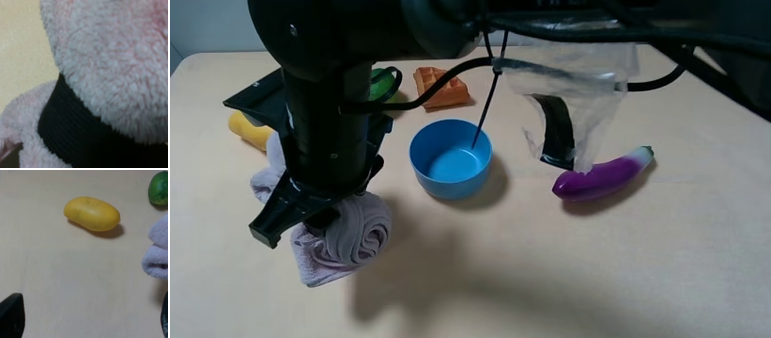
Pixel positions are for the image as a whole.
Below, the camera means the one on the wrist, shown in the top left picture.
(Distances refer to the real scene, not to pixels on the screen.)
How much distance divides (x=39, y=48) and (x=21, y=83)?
0.042m

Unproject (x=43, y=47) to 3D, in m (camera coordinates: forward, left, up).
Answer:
(0.214, 0.041, 0.037)

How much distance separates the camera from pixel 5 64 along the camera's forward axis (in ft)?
0.732

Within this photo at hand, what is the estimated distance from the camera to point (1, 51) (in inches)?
8.72

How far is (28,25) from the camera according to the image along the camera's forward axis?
8.37 inches

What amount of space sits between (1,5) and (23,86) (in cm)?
8.3

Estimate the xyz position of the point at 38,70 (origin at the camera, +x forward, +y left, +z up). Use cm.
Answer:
(21.8, 4.7, 1.3)

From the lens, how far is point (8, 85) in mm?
226

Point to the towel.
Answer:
[128,66]

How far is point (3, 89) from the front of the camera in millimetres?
228

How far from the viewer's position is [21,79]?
8.77 inches

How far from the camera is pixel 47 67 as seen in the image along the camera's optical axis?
0.216 metres

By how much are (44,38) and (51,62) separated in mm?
24

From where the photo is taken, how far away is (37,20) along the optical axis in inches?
8.28

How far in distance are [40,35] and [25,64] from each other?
0.034 meters
